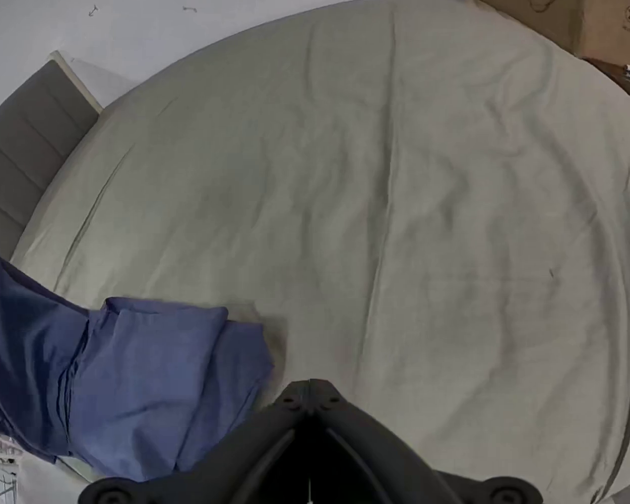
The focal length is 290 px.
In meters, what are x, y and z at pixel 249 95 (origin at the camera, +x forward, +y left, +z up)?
(0.425, 0.106, 0.261)

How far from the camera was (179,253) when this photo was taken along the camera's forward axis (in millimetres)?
273

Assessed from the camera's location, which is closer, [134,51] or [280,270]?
[280,270]

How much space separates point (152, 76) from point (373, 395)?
125.2 cm

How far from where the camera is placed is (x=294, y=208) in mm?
260

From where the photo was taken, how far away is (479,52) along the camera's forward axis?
345 mm

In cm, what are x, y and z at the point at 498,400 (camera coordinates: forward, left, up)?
(13.7, -11.4, -9.0)

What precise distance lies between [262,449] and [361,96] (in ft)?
1.24

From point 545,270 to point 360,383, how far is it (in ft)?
0.52

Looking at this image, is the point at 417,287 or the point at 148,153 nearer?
the point at 417,287

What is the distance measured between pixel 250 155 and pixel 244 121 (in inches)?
3.68

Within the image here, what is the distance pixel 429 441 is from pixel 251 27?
111.8 centimetres

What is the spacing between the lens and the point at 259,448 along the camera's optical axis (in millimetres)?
61

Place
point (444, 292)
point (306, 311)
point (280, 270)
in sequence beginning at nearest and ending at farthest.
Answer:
1. point (444, 292)
2. point (306, 311)
3. point (280, 270)

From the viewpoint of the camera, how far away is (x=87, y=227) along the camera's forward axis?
1.246ft

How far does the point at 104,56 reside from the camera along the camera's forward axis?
2.495ft

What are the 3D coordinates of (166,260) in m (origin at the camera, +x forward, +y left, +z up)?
(0.275, 0.156, -0.008)

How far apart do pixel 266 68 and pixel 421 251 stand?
1.578 feet

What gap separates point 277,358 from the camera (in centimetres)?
19.1

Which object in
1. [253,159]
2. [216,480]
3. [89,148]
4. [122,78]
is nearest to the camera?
[216,480]

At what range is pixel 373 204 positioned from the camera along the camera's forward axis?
237mm

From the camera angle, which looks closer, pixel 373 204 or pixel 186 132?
pixel 373 204

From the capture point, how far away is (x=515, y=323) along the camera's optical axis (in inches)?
6.17
